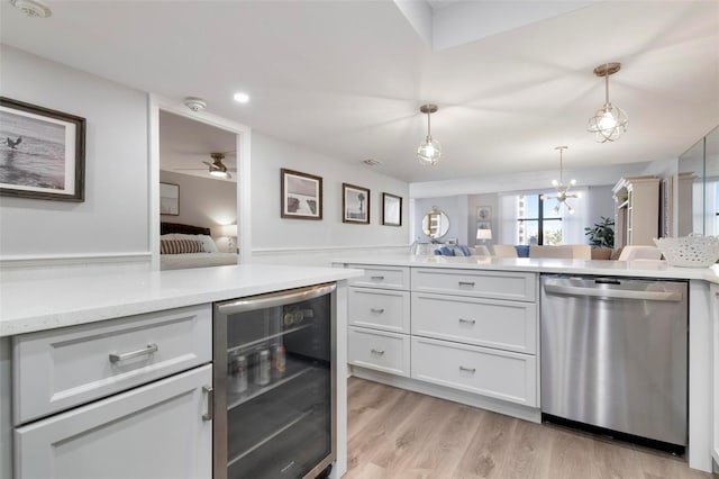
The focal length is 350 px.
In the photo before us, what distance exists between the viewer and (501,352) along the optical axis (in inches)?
81.5

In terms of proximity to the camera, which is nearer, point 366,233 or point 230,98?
point 230,98

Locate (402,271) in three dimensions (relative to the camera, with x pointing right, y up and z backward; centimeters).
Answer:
(30, -23, -243)

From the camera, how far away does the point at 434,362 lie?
2.30 m

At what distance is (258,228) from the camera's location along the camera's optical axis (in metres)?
3.02

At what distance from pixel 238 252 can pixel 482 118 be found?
230 cm

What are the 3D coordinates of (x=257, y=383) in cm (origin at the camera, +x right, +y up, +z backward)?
(-37, -52, -125)

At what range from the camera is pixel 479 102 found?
2467mm

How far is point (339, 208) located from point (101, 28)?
9.11ft

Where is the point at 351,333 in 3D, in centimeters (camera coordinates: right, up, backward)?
(-7, -72, -266)

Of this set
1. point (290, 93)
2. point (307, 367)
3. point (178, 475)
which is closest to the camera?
point (178, 475)

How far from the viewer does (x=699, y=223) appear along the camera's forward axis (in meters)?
3.56

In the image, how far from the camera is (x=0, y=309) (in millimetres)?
714

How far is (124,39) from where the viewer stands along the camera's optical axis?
5.39ft

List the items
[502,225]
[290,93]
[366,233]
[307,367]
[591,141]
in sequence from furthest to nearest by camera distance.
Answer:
[502,225] → [366,233] → [591,141] → [290,93] → [307,367]

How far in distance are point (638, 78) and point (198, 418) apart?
2839 millimetres

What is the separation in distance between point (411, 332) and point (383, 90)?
1628 mm

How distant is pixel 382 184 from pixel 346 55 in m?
3.30

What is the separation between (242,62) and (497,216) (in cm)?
866

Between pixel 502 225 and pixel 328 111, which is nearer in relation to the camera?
pixel 328 111

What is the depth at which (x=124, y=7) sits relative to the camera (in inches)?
55.3

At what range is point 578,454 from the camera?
1.72 m

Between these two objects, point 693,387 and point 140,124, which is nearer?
point 693,387
